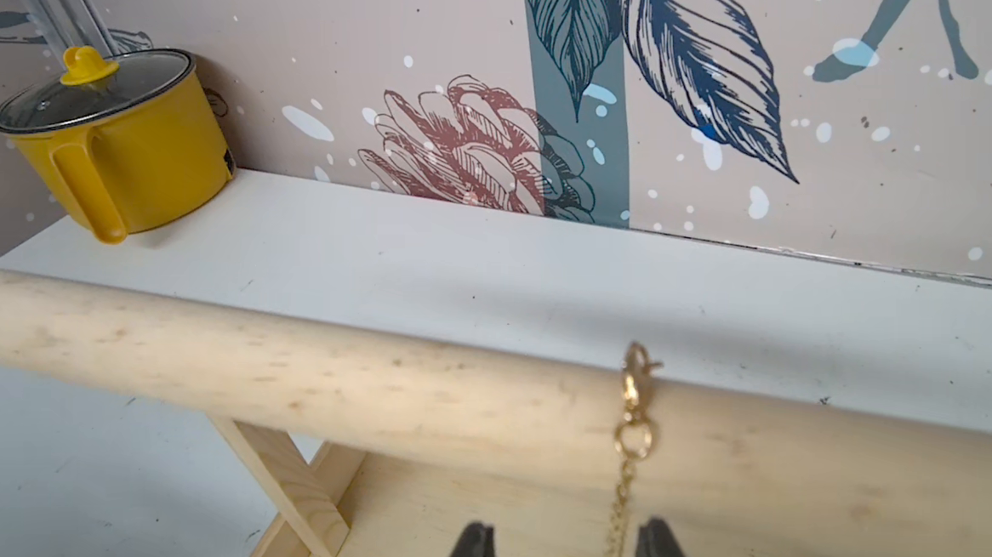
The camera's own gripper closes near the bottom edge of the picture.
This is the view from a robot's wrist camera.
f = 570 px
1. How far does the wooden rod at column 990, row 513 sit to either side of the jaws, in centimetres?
Close to 5.1 centimetres right.
